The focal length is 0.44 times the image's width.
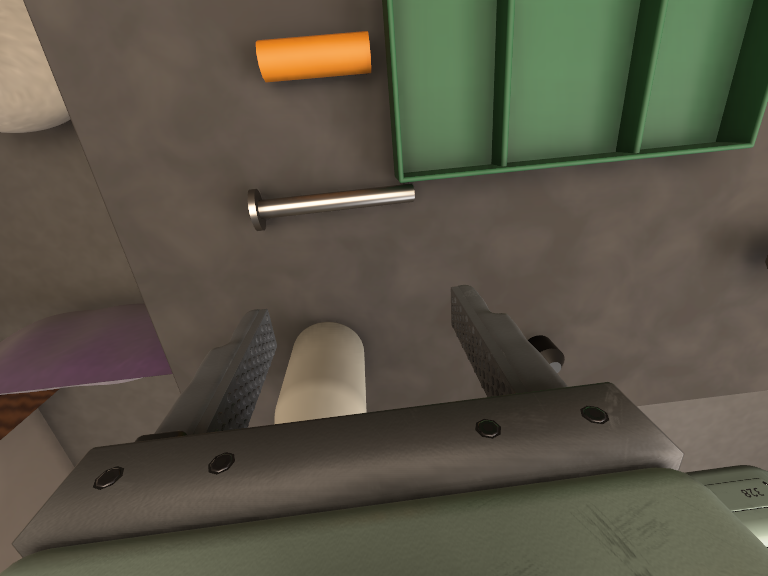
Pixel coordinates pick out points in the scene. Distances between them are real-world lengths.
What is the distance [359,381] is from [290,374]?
0.044m

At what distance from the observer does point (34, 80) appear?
0.692 metres

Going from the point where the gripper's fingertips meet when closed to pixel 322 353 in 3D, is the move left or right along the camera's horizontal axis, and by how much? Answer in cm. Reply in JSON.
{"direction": "left", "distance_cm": 3.0}

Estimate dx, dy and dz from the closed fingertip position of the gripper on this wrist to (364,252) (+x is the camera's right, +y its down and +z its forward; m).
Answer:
(-0.004, -0.039, 0.094)

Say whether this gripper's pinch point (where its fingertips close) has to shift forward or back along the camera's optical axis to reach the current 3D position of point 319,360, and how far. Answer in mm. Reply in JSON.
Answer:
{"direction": "forward", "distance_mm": 64}

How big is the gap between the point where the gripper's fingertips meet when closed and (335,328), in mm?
108

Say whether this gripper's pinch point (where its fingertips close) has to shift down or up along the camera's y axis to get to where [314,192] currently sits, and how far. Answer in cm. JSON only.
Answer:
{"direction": "up", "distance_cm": 7.7}

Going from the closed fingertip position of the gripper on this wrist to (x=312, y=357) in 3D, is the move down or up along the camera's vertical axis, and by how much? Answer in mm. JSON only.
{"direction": "down", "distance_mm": 32}

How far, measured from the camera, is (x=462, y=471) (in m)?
0.060

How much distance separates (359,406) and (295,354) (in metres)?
0.064

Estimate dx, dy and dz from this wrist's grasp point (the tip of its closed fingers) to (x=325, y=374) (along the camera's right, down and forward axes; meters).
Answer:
(-0.025, 0.039, 0.051)

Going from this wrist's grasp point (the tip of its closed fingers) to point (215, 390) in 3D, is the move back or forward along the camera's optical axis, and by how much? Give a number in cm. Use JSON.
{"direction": "back", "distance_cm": 5.6}

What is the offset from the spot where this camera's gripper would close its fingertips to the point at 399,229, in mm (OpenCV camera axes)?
(21, -54, 89)

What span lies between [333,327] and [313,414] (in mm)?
84

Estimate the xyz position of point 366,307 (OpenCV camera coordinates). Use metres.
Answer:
(-0.013, 0.015, 0.275)

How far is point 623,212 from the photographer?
0.259 meters

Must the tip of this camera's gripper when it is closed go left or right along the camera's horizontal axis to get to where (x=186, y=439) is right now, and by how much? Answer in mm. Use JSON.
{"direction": "left", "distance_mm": 30}

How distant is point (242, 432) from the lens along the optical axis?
0.240 ft

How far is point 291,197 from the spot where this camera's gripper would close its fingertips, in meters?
0.106

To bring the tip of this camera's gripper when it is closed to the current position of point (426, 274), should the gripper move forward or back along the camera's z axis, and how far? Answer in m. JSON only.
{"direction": "forward", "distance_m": 0.105}
